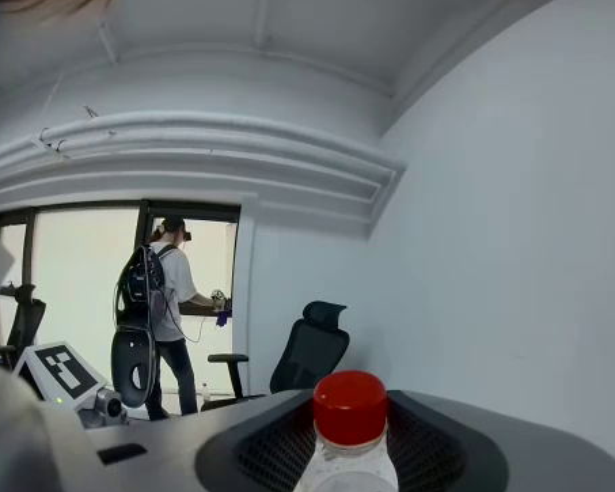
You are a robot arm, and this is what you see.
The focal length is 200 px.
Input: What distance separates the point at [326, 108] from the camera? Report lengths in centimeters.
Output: 178cm
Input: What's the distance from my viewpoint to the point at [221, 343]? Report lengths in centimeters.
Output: 169cm
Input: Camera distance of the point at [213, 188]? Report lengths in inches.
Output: 64in
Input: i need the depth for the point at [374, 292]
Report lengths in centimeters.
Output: 149cm
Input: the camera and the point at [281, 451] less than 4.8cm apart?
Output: no
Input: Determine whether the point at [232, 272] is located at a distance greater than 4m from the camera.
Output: no
